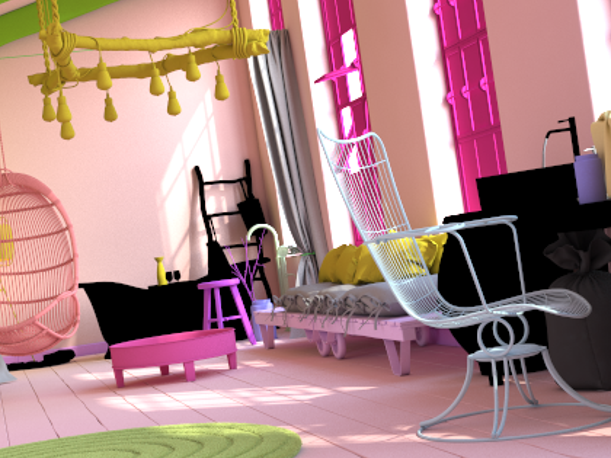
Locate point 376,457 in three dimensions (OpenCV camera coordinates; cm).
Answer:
(25, 82, 469)

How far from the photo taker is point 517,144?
7.29 metres

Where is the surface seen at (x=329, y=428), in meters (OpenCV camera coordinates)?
(0.10, 0.86, 5.57)

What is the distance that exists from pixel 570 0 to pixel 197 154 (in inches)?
281

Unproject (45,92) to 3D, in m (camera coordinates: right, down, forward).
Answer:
(-1.86, -0.98, 9.15)

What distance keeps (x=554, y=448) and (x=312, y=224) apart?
7.04 meters

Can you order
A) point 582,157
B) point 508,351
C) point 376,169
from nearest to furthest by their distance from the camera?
point 508,351
point 582,157
point 376,169

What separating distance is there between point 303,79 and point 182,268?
2.74 metres

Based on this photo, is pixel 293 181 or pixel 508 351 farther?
pixel 293 181

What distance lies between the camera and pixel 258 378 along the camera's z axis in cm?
812

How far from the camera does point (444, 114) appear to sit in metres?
8.70

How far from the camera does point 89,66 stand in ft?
42.5

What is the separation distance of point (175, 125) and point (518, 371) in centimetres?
719

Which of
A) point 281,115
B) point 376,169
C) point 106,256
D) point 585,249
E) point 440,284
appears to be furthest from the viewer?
point 106,256

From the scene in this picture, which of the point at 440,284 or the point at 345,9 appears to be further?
the point at 345,9

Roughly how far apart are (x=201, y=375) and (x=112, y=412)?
1.62m

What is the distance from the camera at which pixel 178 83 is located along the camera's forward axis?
13.2 metres

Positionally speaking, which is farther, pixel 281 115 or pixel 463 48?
pixel 281 115

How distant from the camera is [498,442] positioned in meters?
4.68

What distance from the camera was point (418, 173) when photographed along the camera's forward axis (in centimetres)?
887

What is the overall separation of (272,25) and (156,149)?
171 cm

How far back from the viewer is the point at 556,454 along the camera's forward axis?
431 cm

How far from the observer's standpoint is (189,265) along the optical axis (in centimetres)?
1311
